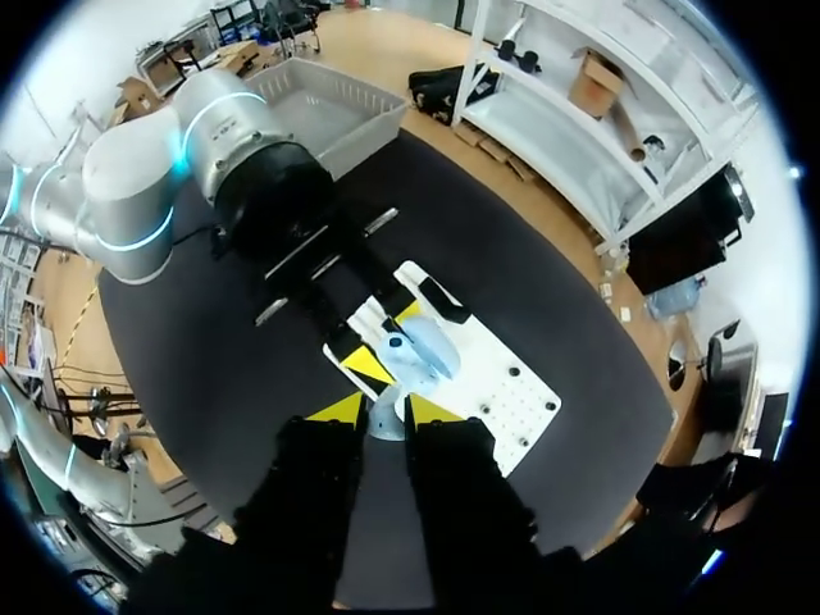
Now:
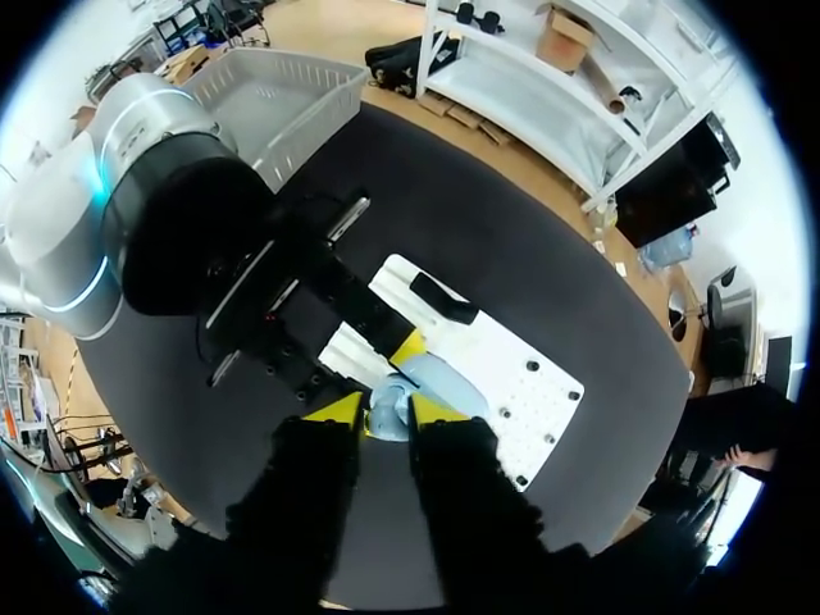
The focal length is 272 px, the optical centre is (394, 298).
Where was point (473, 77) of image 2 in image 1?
[507, 112]
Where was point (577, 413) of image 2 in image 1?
[552, 423]
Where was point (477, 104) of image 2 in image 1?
[507, 139]
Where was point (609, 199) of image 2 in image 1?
[622, 244]
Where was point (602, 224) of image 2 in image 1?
[613, 268]
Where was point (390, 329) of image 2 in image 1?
[398, 294]
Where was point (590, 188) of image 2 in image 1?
[605, 232]
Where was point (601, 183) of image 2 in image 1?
[617, 228]
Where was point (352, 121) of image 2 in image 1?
[390, 144]
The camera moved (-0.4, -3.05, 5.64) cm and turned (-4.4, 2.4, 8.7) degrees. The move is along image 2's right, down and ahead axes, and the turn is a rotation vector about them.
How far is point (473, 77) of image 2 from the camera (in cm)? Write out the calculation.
Same point in image 1: (507, 112)
Lens distortion: too large to triangulate
Estimated depth ≈ 111.3 cm
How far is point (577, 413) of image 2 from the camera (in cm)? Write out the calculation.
Same point in image 1: (552, 423)
Lens distortion: too large to triangulate
Estimated depth ≈ 27.0 cm
